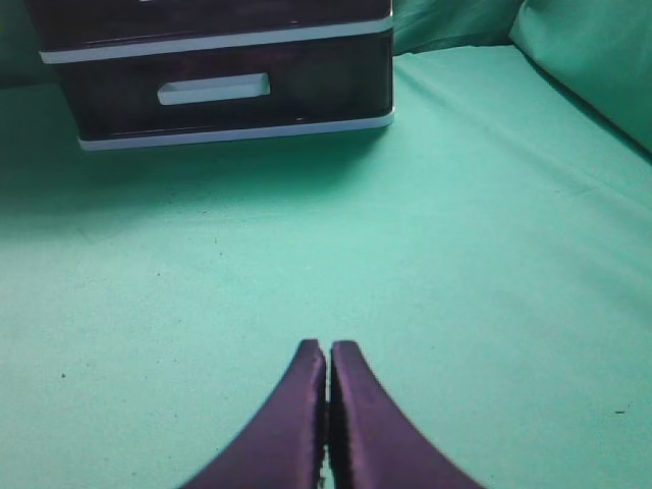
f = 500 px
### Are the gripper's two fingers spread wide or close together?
They are close together, with only a thin gap between their tips.

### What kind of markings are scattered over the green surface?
Tiny dark specks

### How far does the camera sit from the cabinet @ [233, 127], in m? Leave out the unit.
0.498

### in the picture how much farther away pixel [493, 25] is than pixel [314, 336]
I need it in m. Leave out the unit.
0.336

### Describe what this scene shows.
A wide green surface fills most of the view, with nothing lying on the open part of it. At the back, toward the left, stands a dark cabinet with pale trim and a pale handle. The dark purple gripper comes in from the bottom edge.

### Quick one: pixel [447, 263] nearer the lens than pixel [513, 15]?
yes

